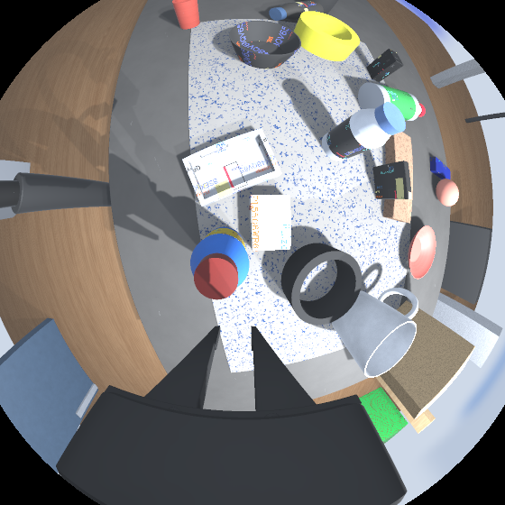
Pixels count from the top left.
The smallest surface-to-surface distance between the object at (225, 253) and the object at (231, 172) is 3.0 centimetres.
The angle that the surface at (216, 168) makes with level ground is 0°.
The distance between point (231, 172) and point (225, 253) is 11.4 centimetres.
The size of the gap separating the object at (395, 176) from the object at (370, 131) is 4.8 centimetres.
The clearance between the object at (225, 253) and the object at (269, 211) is 0.7 centimetres.
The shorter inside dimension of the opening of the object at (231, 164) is 4.8 centimetres.
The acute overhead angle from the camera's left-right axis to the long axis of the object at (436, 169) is 5°.
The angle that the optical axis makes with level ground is 76°.
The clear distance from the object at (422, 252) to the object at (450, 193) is 7.9 centimetres.
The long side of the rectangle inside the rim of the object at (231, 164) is 8.5 centimetres.
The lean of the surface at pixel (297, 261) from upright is 0°.
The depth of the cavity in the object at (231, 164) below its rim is 1.3 centimetres.
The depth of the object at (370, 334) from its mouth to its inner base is 10.6 centimetres.
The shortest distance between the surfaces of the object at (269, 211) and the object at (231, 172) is 1.0 centimetres.
